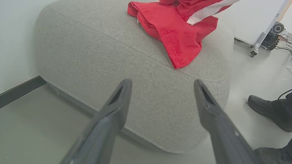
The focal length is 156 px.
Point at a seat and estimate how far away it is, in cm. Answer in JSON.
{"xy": [99, 40], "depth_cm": 36.9}
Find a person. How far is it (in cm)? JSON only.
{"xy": [275, 110], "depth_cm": 80.7}
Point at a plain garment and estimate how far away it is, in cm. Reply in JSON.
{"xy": [176, 37], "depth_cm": 34.5}
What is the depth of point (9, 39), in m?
0.429
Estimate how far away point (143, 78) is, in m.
0.356
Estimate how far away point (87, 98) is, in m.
0.442
